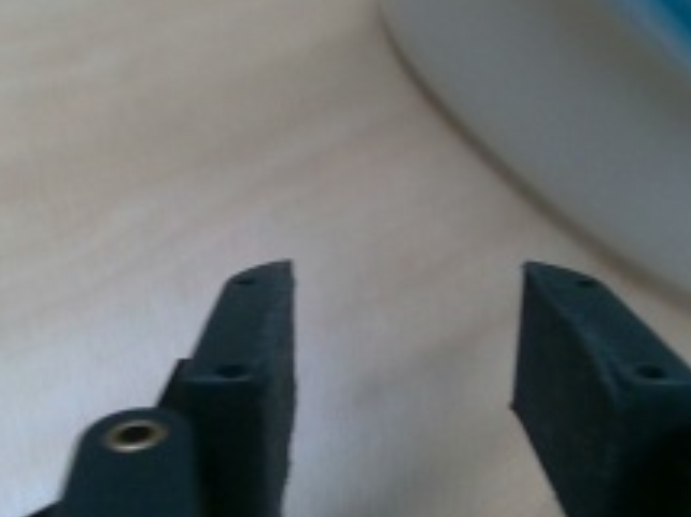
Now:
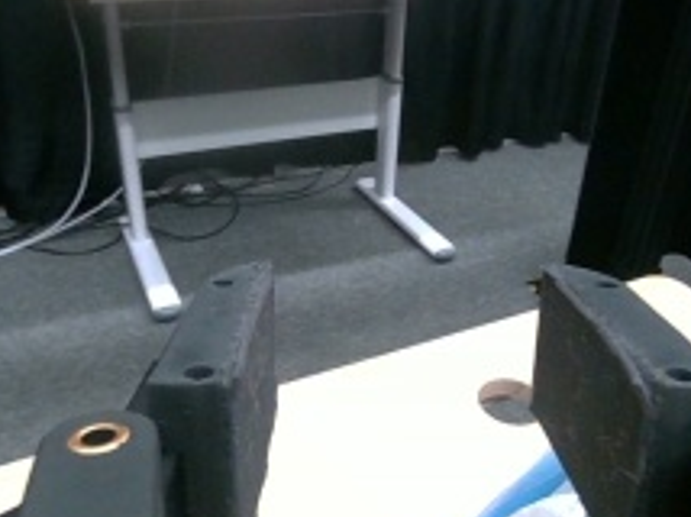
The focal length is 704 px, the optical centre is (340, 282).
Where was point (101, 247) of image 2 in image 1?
out of view
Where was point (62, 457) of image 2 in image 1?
on the gripper
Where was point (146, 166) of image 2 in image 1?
out of view
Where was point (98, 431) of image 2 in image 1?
on the gripper
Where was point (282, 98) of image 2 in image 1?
out of view
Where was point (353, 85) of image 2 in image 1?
out of view
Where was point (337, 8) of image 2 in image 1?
out of view
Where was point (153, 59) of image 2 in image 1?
out of view
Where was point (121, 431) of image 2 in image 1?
on the gripper
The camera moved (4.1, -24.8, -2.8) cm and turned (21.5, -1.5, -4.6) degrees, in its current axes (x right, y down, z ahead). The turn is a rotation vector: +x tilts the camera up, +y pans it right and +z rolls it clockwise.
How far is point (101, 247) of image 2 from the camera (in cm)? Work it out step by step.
Match in image 1: out of view, so can't triangulate
Estimated depth ~ 186.4 cm
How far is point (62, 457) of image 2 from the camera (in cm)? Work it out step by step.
Match in image 1: it moves with the camera, so can't triangulate
Estimated depth ~ 6.5 cm
